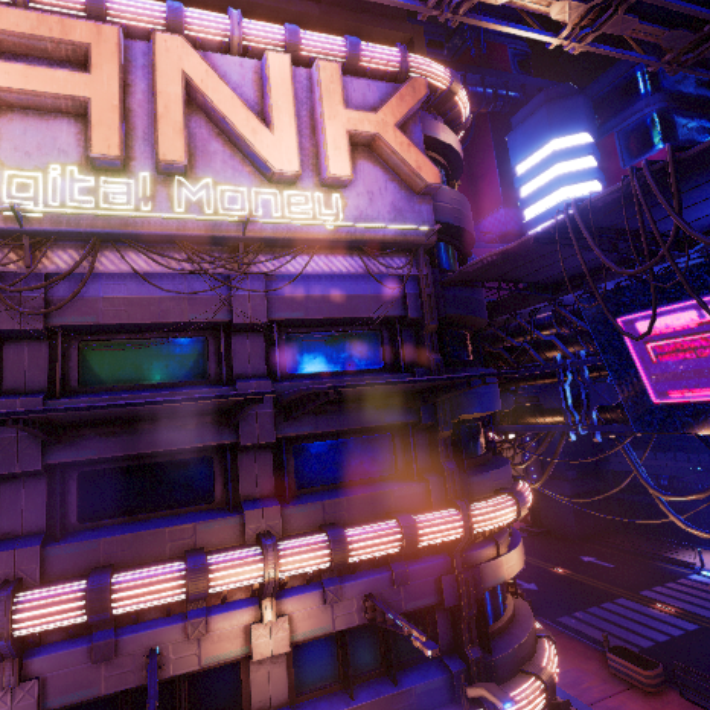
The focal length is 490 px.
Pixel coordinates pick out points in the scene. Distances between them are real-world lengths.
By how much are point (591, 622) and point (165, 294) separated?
92.5 ft

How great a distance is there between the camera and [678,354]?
12.9 meters

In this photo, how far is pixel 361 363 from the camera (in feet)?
46.8

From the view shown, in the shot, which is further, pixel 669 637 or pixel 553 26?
pixel 553 26

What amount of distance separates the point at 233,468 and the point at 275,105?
9.11m

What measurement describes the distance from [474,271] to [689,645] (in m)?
22.9

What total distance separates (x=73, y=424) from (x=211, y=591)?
15.2ft

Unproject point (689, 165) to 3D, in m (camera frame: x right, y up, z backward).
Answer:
(5.52, 3.16, -7.94)

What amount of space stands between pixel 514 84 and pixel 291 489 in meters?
56.6

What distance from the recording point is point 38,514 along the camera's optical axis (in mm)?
10664

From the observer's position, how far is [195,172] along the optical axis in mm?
11366

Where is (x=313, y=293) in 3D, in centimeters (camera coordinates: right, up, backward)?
(-116, 173, -1322)

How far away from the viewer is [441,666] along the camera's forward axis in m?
13.5

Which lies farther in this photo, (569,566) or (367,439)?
(569,566)

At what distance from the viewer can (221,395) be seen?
7871 mm

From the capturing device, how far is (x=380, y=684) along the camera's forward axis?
12.8 m

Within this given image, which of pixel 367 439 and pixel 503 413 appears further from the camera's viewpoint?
pixel 503 413

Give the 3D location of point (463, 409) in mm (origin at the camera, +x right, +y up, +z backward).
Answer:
(3174, -1531, -14519)

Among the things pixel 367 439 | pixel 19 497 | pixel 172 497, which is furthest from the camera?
pixel 367 439

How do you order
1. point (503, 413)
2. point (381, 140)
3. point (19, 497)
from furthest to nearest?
point (503, 413), point (381, 140), point (19, 497)

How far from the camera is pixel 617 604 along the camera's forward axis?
96.7 ft

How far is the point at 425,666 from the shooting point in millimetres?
13453

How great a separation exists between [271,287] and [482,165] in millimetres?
49469
